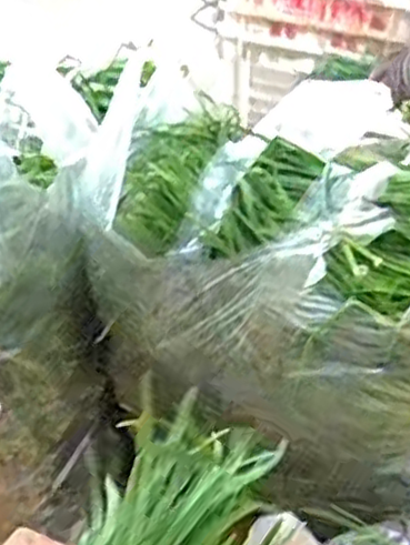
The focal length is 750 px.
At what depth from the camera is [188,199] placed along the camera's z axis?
923mm

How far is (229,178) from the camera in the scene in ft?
3.045

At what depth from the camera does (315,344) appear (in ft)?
2.762

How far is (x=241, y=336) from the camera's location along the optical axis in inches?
34.60

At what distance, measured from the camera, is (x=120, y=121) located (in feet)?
3.245

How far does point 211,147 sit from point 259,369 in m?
0.300

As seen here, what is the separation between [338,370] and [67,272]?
1.069 feet

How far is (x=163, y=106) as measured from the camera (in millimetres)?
1102

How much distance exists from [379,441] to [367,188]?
1.058ft

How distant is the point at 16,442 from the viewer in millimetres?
939

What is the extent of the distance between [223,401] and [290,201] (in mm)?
256

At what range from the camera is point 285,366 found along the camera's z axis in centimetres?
85.7

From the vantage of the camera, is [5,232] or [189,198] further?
[189,198]

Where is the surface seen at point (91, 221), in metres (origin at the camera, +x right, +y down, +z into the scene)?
(-0.130, -0.058, 0.906)

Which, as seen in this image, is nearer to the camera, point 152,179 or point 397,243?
point 397,243

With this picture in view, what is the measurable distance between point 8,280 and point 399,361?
0.430 meters

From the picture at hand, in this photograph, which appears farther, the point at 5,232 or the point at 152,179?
the point at 152,179

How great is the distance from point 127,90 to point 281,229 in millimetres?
293

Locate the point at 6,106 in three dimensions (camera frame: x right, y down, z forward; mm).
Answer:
(-299, -249, 1218)

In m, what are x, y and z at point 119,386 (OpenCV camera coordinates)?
(-0.109, 0.147, 0.969)

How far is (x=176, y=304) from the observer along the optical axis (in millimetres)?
898
